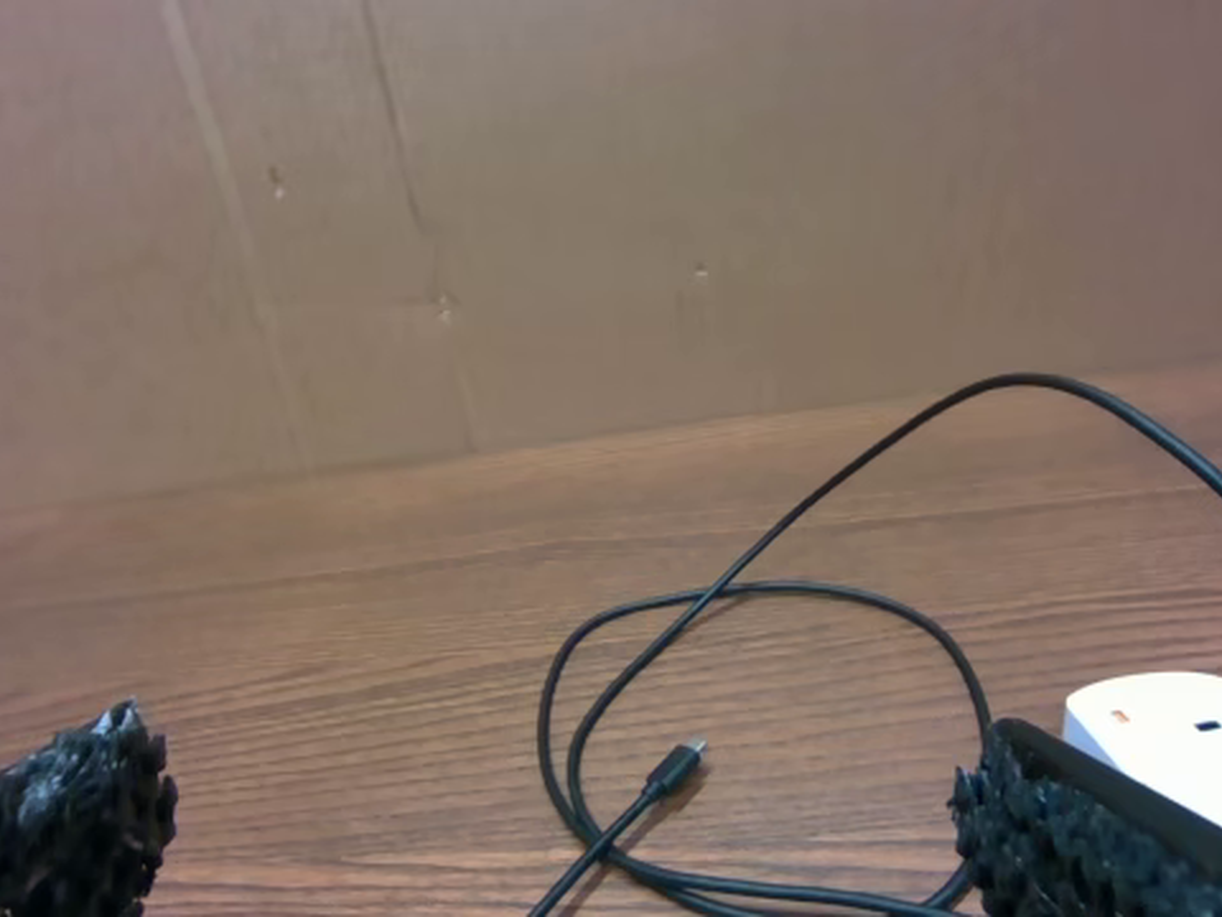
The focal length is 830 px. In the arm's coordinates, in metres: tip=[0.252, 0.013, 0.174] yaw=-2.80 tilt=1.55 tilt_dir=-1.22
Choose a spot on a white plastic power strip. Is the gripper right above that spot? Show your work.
White plastic power strip: pixel (1182, 727)
Spot straight below the gripper: below the picture
Offset right in the picture ≈ 0.175 m
Offset up in the picture ≈ 0.139 m
Picture right, in the arm's axes = (cos(yaw), sin(yaw)) = (cos(-2.80), sin(-2.80)) = (-0.942, -0.335)
Picture up, in the arm's axes = (-sin(yaw), cos(yaw)) = (0.335, -0.942)
Move = offset right · picture right + offset up · picture up = 0.175 · (-0.942, -0.335) + 0.139 · (0.335, -0.942) = (-0.118, -0.190) m
Goal = tip + move = (0.252, 0.013) + (-0.118, -0.190) = (0.134, -0.177) m
Distance to move = √((-0.118)² + (-0.190)²) = 0.224 m
Lined up (within 0.02 m)? 0.224 ≥ 0.02, so no
